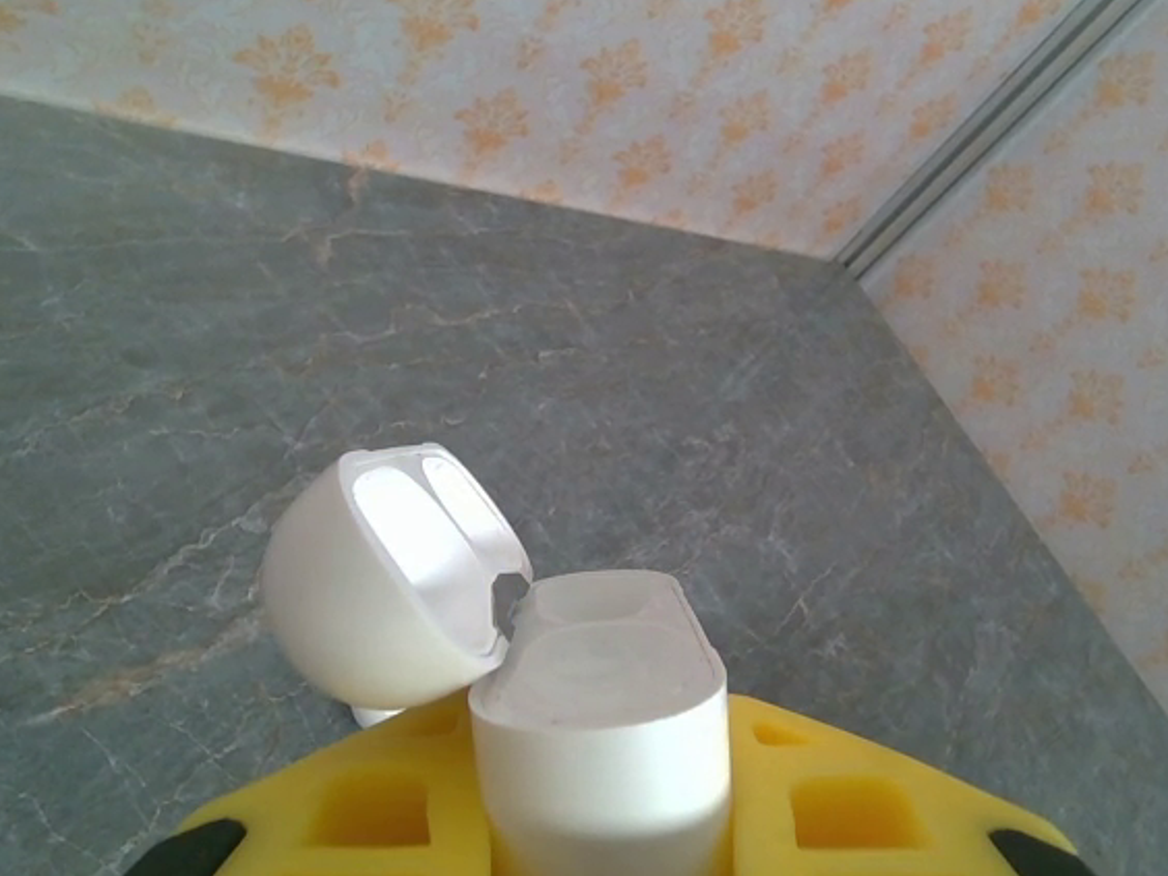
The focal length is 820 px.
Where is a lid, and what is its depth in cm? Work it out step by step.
Location: (386, 562)
Edge pixels: (318, 478), (465, 684)
Size in pixels = sqrt((465 - 318)**2 + (684 - 478)**2) = 253 px
Actual size ~ 2.1 cm
Depth = focal length * actual size / size in pixels = 820 * 2.1 / 253 = 6.8 cm
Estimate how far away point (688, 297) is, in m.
0.642
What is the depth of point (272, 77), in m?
0.473
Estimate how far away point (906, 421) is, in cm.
71.8
